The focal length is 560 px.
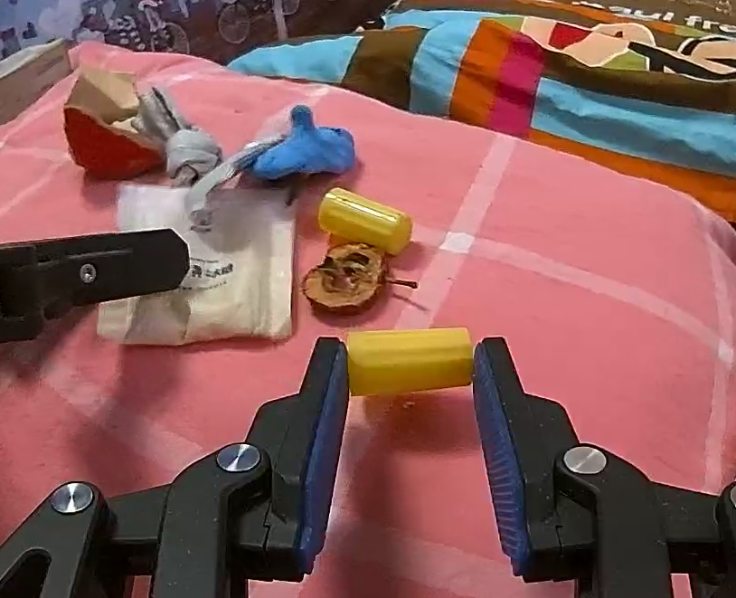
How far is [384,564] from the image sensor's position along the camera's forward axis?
108mm

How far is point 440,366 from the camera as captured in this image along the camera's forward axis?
0.407 feet

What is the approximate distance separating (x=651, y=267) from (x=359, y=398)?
11.6 centimetres

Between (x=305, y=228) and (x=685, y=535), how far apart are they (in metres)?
0.153

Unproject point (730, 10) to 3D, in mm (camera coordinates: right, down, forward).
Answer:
(667, -504, 758)

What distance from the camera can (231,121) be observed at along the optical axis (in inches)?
10.11

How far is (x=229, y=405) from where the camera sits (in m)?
0.139

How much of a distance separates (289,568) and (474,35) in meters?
0.514

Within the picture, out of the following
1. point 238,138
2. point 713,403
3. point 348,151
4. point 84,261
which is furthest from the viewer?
point 238,138

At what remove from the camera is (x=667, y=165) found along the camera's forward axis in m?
0.421

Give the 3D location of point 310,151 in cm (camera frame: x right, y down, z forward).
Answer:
(-2.1, -5.2, 19.1)

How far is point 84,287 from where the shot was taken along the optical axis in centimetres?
12.3

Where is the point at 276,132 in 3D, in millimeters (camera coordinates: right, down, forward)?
(-42, -74, 241)

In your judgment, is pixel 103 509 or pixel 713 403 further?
pixel 713 403

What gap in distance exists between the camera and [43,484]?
0.121 m

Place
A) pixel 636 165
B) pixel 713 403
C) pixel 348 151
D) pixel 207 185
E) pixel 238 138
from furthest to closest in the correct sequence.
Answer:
pixel 636 165
pixel 238 138
pixel 348 151
pixel 207 185
pixel 713 403

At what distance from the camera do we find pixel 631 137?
1.417 feet

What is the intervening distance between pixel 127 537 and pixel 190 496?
0.012 meters

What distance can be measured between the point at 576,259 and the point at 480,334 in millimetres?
51

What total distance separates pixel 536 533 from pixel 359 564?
0.167 ft

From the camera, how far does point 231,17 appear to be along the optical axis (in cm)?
103.6

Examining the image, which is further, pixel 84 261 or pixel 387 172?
pixel 387 172

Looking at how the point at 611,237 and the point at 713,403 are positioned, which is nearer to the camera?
the point at 713,403
